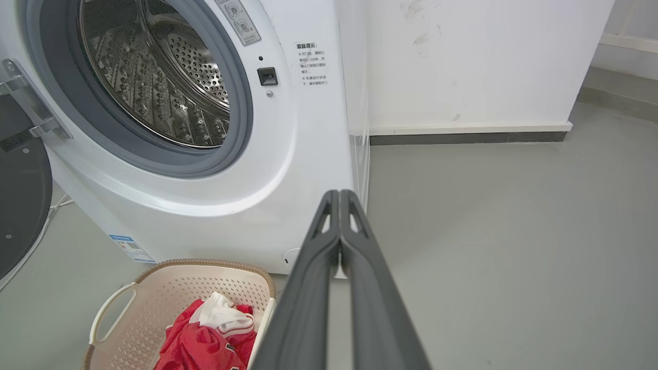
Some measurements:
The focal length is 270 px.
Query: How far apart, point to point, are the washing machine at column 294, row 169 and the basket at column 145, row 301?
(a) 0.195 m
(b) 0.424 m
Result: (b) 0.424 m
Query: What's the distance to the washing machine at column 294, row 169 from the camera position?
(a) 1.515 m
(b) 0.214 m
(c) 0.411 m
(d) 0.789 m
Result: (c) 0.411 m
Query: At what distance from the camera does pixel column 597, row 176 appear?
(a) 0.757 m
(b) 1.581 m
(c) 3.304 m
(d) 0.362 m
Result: (a) 0.757 m
